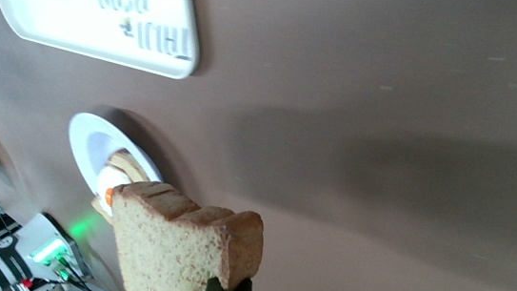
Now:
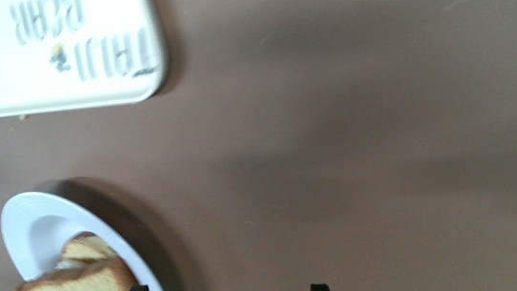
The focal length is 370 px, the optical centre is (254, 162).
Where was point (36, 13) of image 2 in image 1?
out of view
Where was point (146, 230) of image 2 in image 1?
[169, 161]
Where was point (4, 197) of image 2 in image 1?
[71, 105]
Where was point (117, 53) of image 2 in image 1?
[167, 39]
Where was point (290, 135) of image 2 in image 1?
[272, 131]
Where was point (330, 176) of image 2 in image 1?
[294, 166]
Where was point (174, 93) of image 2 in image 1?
[201, 79]
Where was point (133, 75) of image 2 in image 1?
[175, 57]
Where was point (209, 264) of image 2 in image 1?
[208, 197]
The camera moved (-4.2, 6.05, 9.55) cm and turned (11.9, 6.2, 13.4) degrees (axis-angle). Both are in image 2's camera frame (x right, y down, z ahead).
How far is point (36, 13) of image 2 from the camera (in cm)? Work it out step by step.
Same point in image 1: out of view, so can't triangulate
Depth by eye ≈ 27.8 cm
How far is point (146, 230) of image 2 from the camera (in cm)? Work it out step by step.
Same point in image 1: (169, 161)
Lens distortion: small
With the camera's turn undone = (169, 161) rotated by (-11.9, -6.2, -13.4) degrees = (134, 266)
Parallax in y = 266 − 230 = 36 px
Pixels from centre = 266 − 162 = 104 px
Depth = (focal length × move down − pixels from centre × move ahead) ÷ parallax = (370 × 6.05 − 104 × 9.55) ÷ 36 = (2238.5 − 993.2) ÷ 36 = 1245.3 ÷ 36 = 34.6 cm
